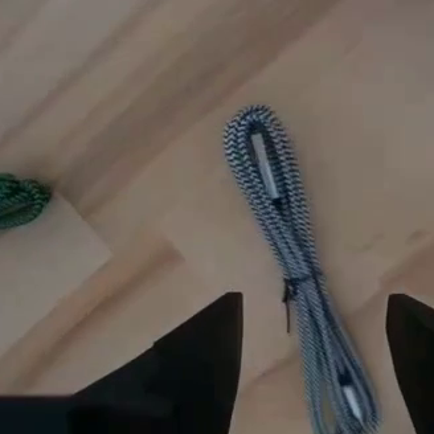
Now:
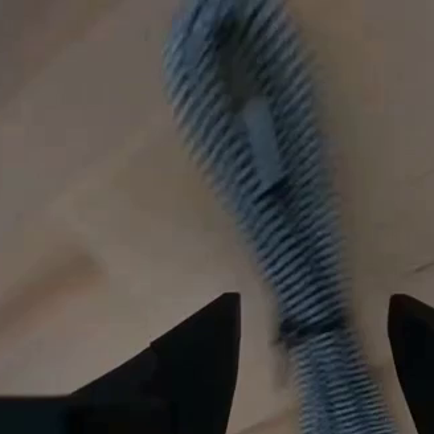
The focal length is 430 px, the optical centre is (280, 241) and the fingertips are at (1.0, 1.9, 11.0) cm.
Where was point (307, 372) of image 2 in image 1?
[303, 313]
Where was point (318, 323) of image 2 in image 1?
[309, 280]
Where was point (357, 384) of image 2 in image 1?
[336, 322]
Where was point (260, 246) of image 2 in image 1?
[268, 232]
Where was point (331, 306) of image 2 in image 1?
[312, 265]
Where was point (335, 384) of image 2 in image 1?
[322, 322]
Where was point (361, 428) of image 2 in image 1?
[341, 354]
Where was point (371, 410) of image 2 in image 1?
[347, 340]
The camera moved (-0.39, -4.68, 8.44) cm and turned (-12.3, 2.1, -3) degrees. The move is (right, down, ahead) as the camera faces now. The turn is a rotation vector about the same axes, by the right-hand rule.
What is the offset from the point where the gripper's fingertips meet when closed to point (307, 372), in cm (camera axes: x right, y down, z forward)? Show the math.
Same point in image 1: (303, 313)
Lens distortion: small
Without the rotation = (303, 313) rotated by (12.3, -2.1, 3) degrees = (286, 221)
Disparity in y = 221 - 372 = -151 px
Pixels from centre = 221 - 241 = -20 px
Depth = (focal length · move down - pixels from centre · move ahead) / disparity = (430 · (-4.68) - (-20) · 8.44) / (-151) = (-2012.4 - (-168.8)) / (-151) = -1843.6 / (-151) = 12.2 cm
Right of the camera = (x - centre x) · depth / focal length = (307 - 280) · 12.2 / 430 = 0.8 cm
Down from the camera = (y - centre y) · depth / focal length = (372 - 241) · 12.2 / 430 = 3.7 cm
From the fingertips = (right, down, depth) - fingertips = (0.8, 3.7, 12.2) - (1.0, 1.9, 11.0) = (-0.2, 1.8, 1.2) cm
Between the fingers? no
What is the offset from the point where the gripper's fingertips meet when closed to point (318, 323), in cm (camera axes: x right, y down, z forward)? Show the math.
Same point in image 1: (309, 280)
Lens distortion: small
Without the rotation = (309, 280) rotated by (12.3, -2.1, 3) degrees = (294, 188)
Disparity in y = 188 - 323 = -135 px
Pixels from centre = 188 - 241 = -53 px
Depth = (focal length · move down - pixels from centre · move ahead) / disparity = (430 · (-4.68) - (-53) · 8.44) / (-135) = (-2012.4 - (-447.32)) / (-135) = -1565.08 / (-135) = 11.6 cm
Right of the camera = (x - centre x) · depth / focal length = (318 - 280) · 11.6 / 430 = 1.0 cm
Down from the camera = (y - centre y) · depth / focal length = (323 - 241) · 11.6 / 430 = 2.2 cm
From the fingertips = (right, down, depth) - fingertips = (1.0, 2.2, 11.6) - (1.0, 1.9, 11.0) = (0.0, 0.3, 0.6) cm
Between the fingers? yes
